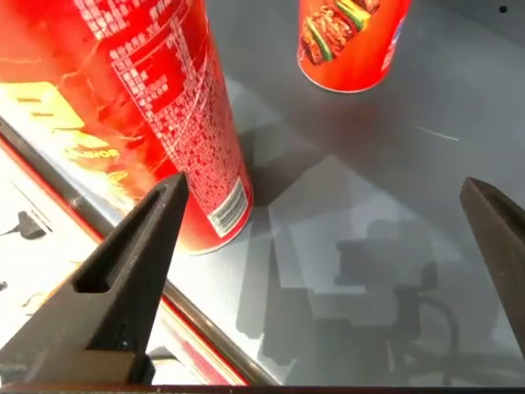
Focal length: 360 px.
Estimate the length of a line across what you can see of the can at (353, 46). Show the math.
True size ≈ 6.5 cm
Edges: (299, 46), (395, 46)
Size in the image = 395 - 299 = 96 px
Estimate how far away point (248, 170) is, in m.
0.237
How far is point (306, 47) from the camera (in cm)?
24.6
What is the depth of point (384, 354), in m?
0.192
